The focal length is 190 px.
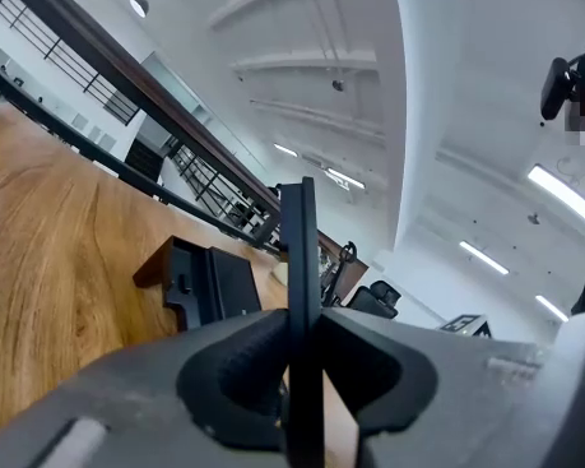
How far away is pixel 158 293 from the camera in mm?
217

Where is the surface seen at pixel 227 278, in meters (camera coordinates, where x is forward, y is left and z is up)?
(0.202, 0.069, -0.049)

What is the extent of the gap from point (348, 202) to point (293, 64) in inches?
149.33

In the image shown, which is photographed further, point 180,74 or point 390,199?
point 180,74

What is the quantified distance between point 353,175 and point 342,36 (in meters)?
3.140

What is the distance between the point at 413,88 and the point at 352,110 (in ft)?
7.859

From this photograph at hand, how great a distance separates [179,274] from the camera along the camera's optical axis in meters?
0.167

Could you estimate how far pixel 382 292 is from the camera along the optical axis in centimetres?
177.2

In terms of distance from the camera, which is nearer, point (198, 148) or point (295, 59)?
point (198, 148)

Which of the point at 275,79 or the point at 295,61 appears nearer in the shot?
the point at 295,61

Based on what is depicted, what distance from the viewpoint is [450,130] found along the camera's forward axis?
199.4 centimetres

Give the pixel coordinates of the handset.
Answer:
(298, 300)

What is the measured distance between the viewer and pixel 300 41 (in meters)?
2.356

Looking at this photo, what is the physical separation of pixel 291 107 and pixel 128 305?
5.027 meters

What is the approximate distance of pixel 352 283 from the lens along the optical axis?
4808 millimetres

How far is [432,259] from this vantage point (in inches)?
158.83

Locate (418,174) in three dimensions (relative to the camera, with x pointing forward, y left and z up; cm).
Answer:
(227.5, -174.0, 79.1)

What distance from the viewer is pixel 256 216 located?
3447mm
